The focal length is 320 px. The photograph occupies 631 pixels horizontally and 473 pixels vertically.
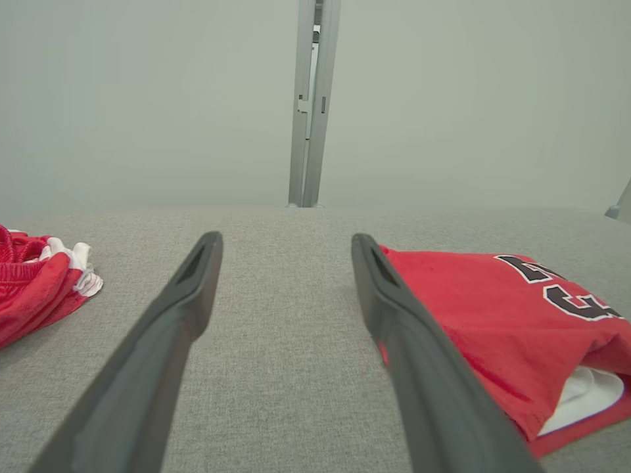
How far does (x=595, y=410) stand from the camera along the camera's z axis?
0.759 ft

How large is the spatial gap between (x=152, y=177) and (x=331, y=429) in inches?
27.63

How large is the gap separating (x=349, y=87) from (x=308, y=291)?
0.569 meters

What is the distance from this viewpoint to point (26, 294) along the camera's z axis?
0.218 metres

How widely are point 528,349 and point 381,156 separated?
0.662 metres

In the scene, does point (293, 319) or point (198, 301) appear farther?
point (293, 319)

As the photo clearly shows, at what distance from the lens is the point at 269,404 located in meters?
0.222

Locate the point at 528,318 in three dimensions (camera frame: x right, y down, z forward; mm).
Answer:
(169, 65, 276)

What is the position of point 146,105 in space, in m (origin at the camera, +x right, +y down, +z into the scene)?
(-0.366, -0.287, 0.646)

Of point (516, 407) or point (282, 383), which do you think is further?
point (282, 383)

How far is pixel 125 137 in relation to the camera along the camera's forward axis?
66.8cm

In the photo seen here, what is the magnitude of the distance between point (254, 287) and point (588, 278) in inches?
15.21

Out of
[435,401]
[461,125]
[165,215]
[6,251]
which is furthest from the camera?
[461,125]

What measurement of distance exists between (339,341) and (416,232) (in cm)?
23.8

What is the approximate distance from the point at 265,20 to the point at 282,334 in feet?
2.079

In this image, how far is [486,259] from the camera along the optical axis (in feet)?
1.091

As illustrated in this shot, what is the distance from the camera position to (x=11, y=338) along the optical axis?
21.7 centimetres

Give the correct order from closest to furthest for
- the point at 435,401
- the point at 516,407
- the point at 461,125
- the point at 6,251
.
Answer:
the point at 435,401, the point at 516,407, the point at 6,251, the point at 461,125

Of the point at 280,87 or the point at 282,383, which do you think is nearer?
the point at 282,383

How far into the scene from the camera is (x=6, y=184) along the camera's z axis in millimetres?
654

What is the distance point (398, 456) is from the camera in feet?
0.686

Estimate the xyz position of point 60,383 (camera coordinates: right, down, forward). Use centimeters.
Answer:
(-18.3, 10.7, 20.8)

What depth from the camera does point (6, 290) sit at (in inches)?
8.59
